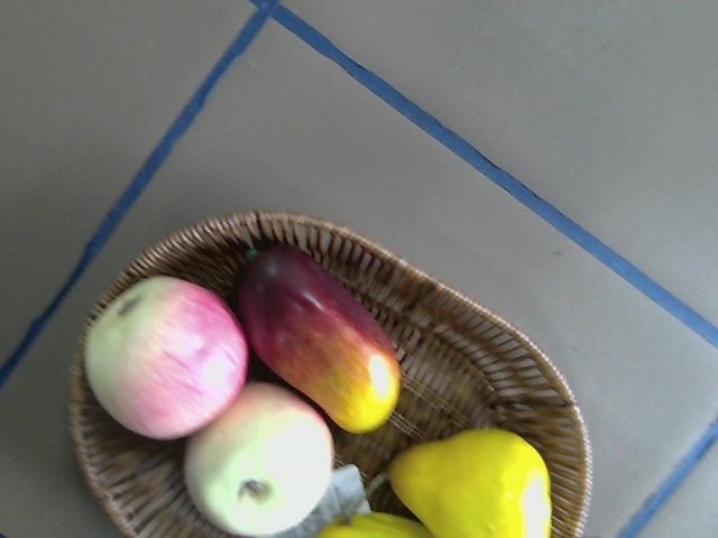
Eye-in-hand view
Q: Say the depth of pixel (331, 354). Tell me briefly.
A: Roughly 277 mm.
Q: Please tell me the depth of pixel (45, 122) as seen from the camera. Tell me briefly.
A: Somewhere near 334 mm.
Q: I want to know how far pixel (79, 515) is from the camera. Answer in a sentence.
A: That's 351 mm.
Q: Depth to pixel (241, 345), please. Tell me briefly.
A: Estimated at 280 mm.
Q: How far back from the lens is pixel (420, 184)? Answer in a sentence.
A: Pixel (420, 184) sits about 332 mm away.
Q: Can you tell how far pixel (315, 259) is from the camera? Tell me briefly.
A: 314 mm or so.
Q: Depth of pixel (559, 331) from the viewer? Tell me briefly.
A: About 337 mm from the camera.
